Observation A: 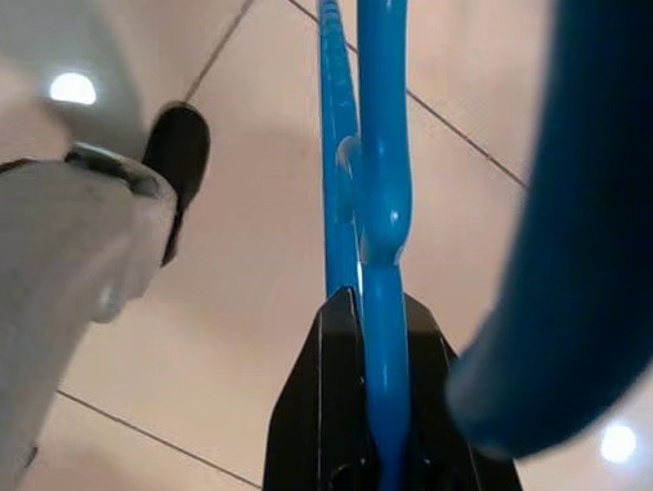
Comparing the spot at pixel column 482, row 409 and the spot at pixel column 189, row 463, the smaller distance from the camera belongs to the spot at pixel column 482, row 409.
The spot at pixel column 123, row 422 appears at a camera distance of 696 millimetres.
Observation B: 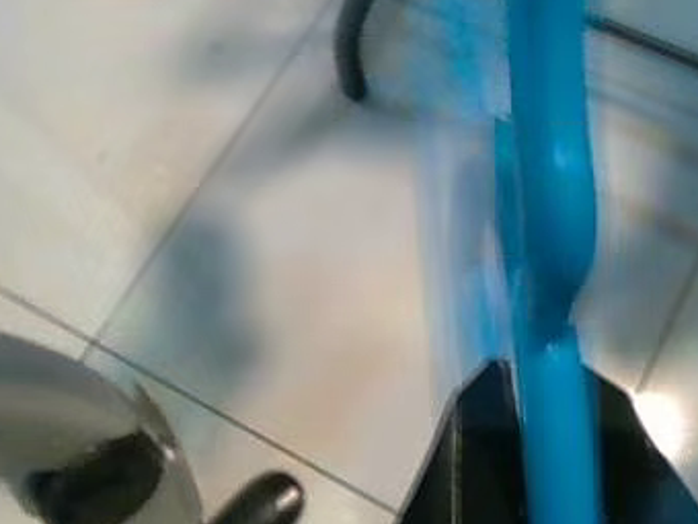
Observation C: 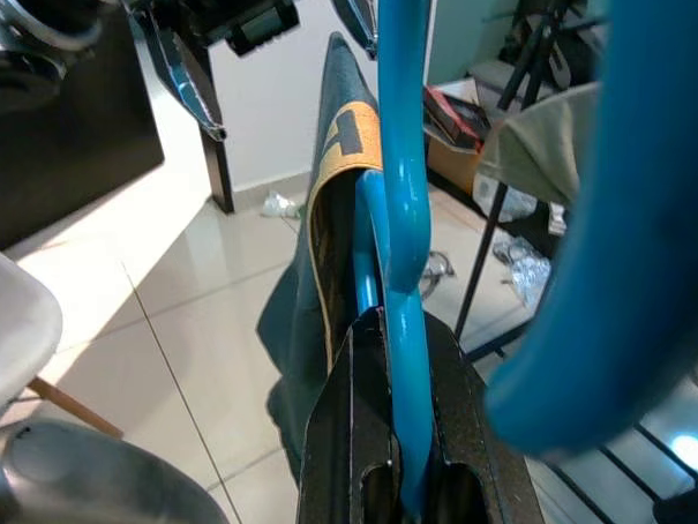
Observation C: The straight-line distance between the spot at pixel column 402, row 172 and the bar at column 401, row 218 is 6 millimetres.
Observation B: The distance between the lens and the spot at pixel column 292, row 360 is 925 millimetres.
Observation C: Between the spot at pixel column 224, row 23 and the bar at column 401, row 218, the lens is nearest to the bar at column 401, row 218.
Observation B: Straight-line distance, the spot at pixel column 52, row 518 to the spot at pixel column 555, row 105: 494 millimetres.
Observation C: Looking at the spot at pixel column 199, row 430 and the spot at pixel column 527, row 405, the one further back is the spot at pixel column 199, row 430.
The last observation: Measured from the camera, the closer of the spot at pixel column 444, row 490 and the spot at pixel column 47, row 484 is the spot at pixel column 444, row 490.
